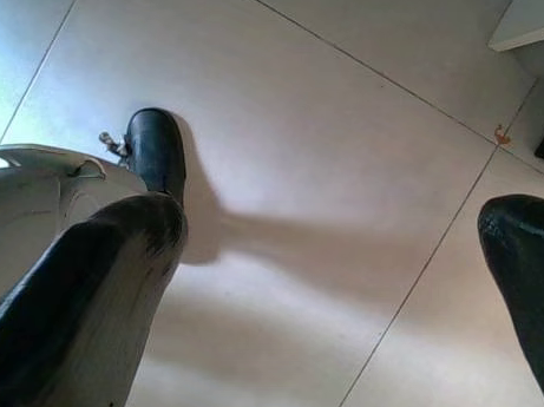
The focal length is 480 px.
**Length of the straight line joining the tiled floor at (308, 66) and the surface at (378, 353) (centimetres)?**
42.6

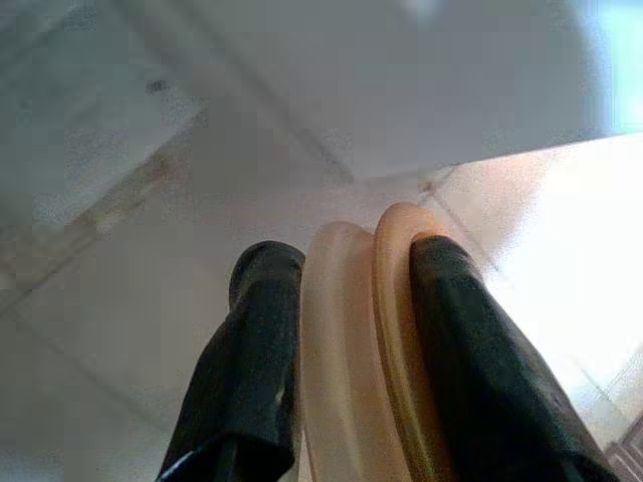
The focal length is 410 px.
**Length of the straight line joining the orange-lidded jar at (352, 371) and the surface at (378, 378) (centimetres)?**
0.4

